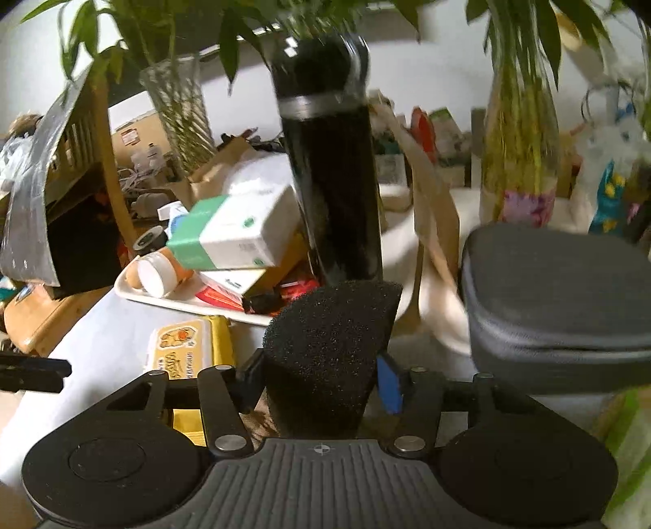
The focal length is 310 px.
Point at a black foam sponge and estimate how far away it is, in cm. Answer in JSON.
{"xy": [331, 346], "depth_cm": 12.2}
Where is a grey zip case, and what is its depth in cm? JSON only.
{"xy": [561, 301], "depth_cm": 15.3}
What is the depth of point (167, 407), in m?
0.074
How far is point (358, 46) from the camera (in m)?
0.140
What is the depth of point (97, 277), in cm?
54.5
